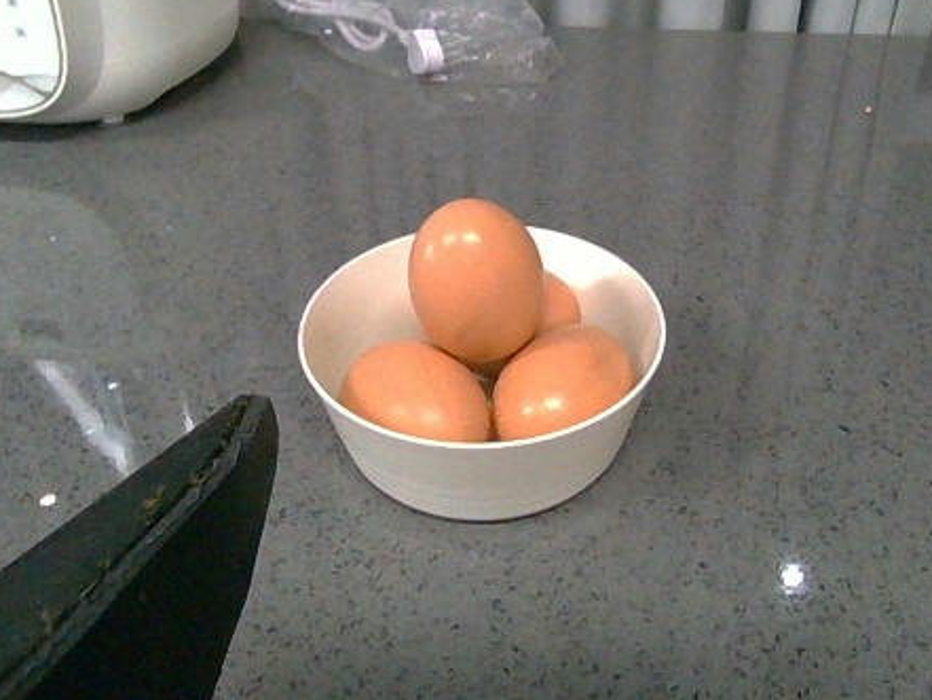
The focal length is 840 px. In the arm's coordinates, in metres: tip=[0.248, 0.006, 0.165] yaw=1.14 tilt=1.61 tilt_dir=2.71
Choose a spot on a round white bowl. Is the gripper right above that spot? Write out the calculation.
Round white bowl: pixel (474, 470)
Spot straight below the gripper: below the picture
Error right in the picture ≈ -0.028 m
Error up in the picture ≈ 0.101 m
Picture right, in the arm's axes = (cos(yaw), sin(yaw)) = (cos(1.14), sin(1.14)) = (0.418, 0.909)
Picture up, in the arm's axes = (-sin(yaw), cos(yaw)) = (-0.909, 0.418)
Move = error right × picture right + error up × picture up = -0.028 × (0.418, 0.909) + 0.101 × (-0.909, 0.418) = (-0.104, 0.017) m
Goal = tip + move = (0.248, 0.006) + (-0.104, 0.017) = (0.144, 0.023) m
Length of the move = √((-0.104)² + 0.017²) = 0.105 m
Lined up (within 0.02 m)? 0.105 ≥ 0.02, so no
